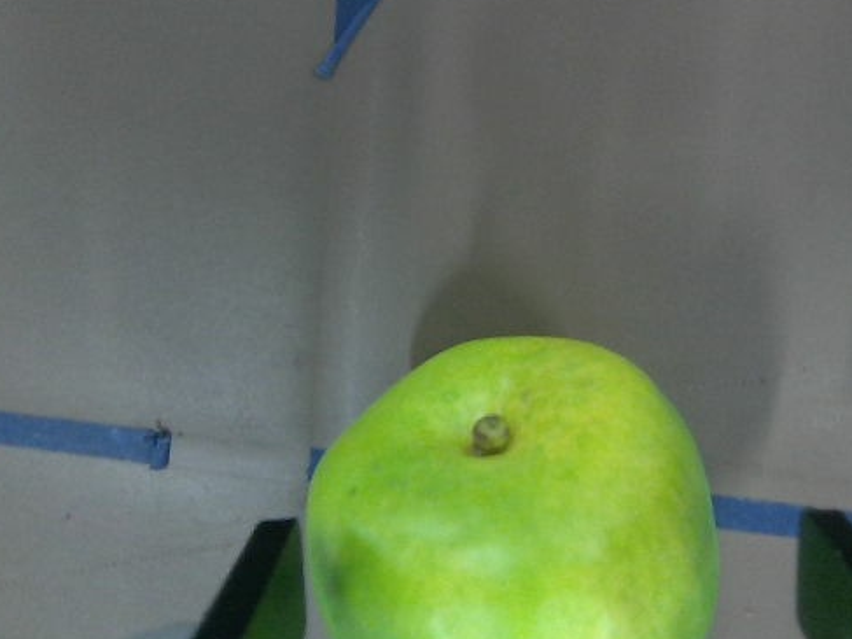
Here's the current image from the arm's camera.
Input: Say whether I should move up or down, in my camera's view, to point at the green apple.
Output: Up.
